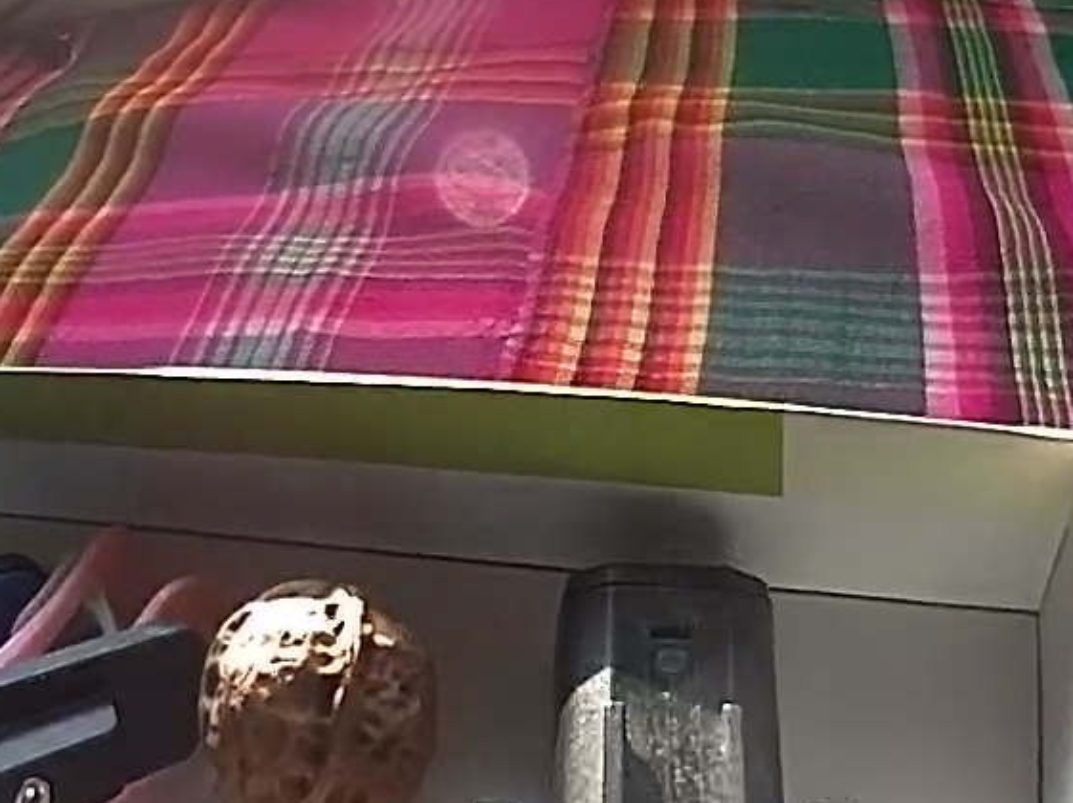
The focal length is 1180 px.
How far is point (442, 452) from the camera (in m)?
0.147
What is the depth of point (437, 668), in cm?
14.1
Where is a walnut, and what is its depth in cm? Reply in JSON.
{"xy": [316, 687], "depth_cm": 12.8}
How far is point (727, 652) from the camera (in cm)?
13.2
